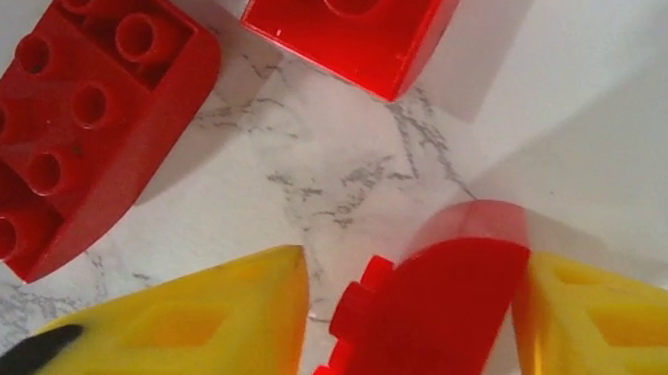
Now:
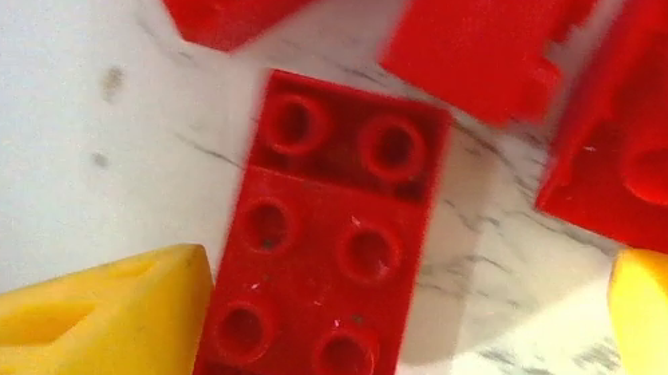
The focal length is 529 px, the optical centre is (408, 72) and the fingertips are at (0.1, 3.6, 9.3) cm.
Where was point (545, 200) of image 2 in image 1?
[248, 19]
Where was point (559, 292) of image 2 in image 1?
[332, 127]
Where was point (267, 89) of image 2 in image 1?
out of view
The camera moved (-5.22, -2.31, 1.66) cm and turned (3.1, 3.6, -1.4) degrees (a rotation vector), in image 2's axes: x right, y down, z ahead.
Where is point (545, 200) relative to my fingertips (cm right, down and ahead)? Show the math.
In image 1: (248, 19)
Lens distortion: small
Corrected for the turn = (248, 19) rotated by (-3.1, -3.6, 1.4) degrees = (213, 43)
Shift in x = 213 - 545 = -332 px
Pixels from centre = 213 - 408 = -195 px
Depth = (focal length * move right - pixels from centre * move ahead) / shift = (529 * (-5.22) - (-195) * 1.66) / (-332) = (-2761.38 - (-323.7)) / (-332) = -2437.68 / (-332) = 7.3 cm
Right of the camera = (x - centre x) * depth / focal length = (545 - 408) * 7.3 / 529 = 1.9 cm
Down from the camera = (y - centre y) * depth / focal length = (200 - 72) * 7.3 / 529 = 1.8 cm
From the fingertips = (right, down, depth) - fingertips = (1.9, 1.8, 7.3) - (0.1, 3.6, 9.3) = (1.8, -1.8, -2.0) cm
Would the fingertips close on that exact spot? no
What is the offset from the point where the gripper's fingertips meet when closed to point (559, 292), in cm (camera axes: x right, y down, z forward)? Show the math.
In image 1: (332, 127)
Lens distortion: small
Corrected for the turn = (332, 127) rotated by (-3.1, -3.6, 1.4) degrees = (295, 155)
Shift in x = 295 - 559 = -264 px
Pixels from centre = 295 - 408 = -113 px
Depth = (focal length * move right - pixels from centre * move ahead) / shift = (529 * (-5.22) - (-113) * 1.66) / (-264) = (-2761.38 - (-187.58)) / (-264) = -2573.8 / (-264) = 9.7 cm
Right of the camera = (x - centre x) * depth / focal length = (559 - 408) * 9.7 / 529 = 2.8 cm
Down from the camera = (y - centre y) * depth / focal length = (292 - 72) * 9.7 / 529 = 4.0 cm
From the fingertips = (right, down, depth) - fingertips = (2.8, 4.0, 9.7) - (0.1, 3.6, 9.3) = (2.7, 0.4, 0.4) cm
Would the fingertips close on that exact spot? maybe
